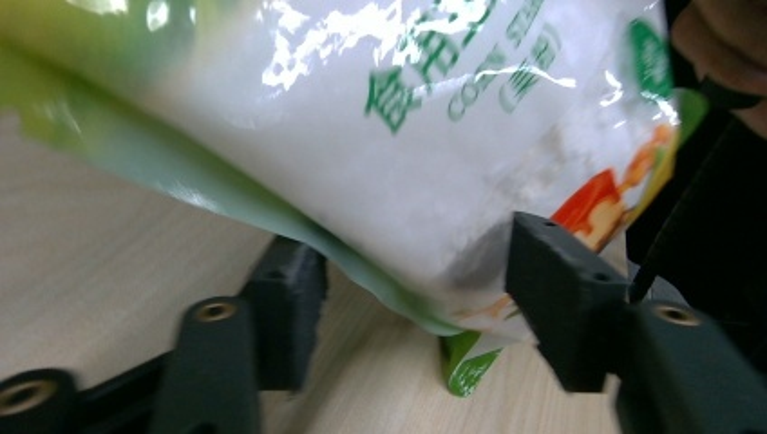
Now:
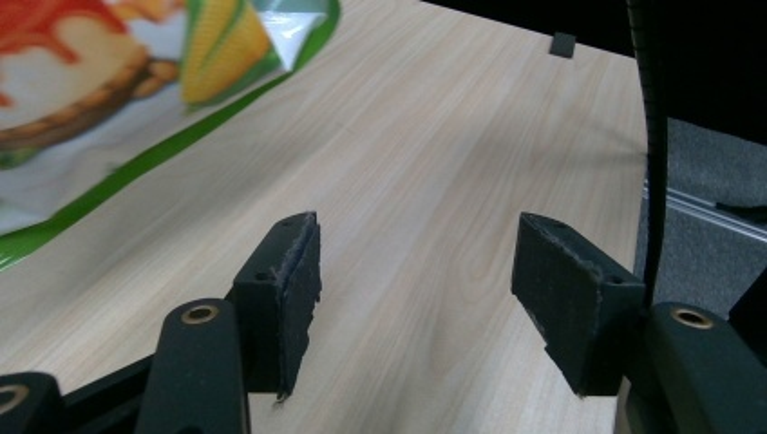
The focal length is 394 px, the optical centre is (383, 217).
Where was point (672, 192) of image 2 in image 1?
hidden
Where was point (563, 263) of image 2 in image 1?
on the gripper
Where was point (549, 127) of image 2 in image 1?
hidden
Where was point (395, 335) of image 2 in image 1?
out of view
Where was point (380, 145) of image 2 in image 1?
hidden
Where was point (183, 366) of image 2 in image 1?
on the gripper
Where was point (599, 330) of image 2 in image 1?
on the gripper
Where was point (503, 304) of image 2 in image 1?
out of view
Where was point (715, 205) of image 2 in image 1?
hidden
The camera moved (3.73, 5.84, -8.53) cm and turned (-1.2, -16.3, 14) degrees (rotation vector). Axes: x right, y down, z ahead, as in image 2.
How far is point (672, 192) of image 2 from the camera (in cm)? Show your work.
In image 1: hidden, so can't triangulate
Depth by eye ≈ 118.0 cm
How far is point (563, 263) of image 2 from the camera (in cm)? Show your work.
In image 1: it moves with the camera, so can't triangulate
Depth by eye ≈ 8.0 cm
